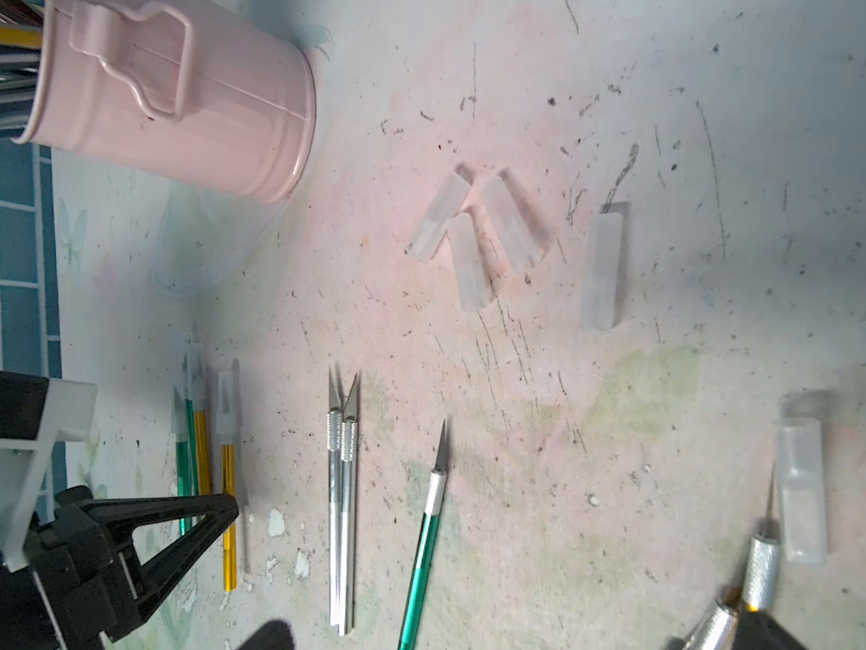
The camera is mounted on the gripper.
Suppose the single cap seen at (602, 270) stays put and the lone green knife seen at (421, 556) is blown away from it. Would the lone green knife seen at (421, 556) drift to the right in the photo? Return JSON.
Answer:
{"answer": "no"}
From the camera's view, would pushing the single cap seen at (602, 270) on its right side make it slide toward the lone green knife seen at (421, 556)? Return JSON.
Answer:
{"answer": "yes"}
